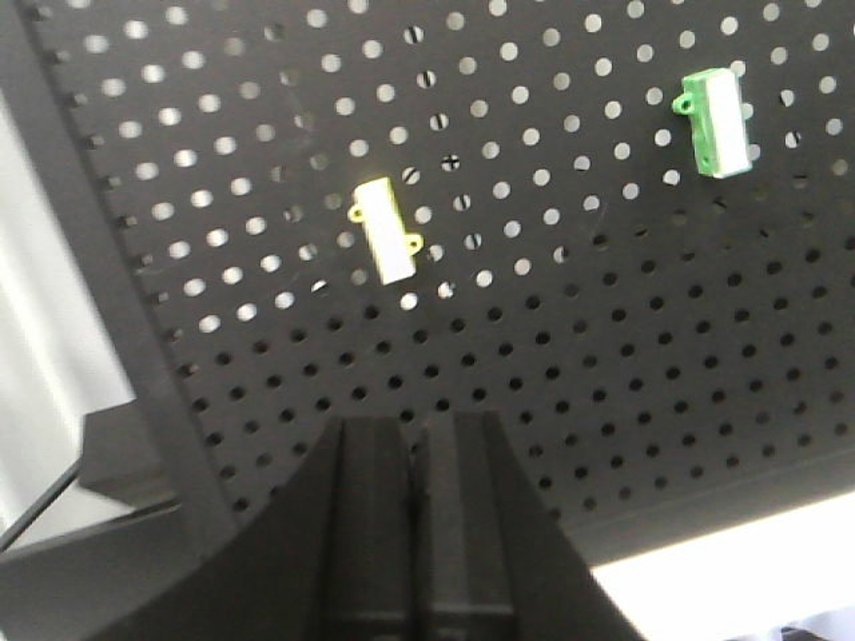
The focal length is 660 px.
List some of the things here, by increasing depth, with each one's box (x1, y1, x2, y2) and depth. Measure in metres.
- yellow plastic holder: [349, 178, 423, 286]; 0.238 m
- black perforated metal panel: [33, 0, 855, 558]; 0.253 m

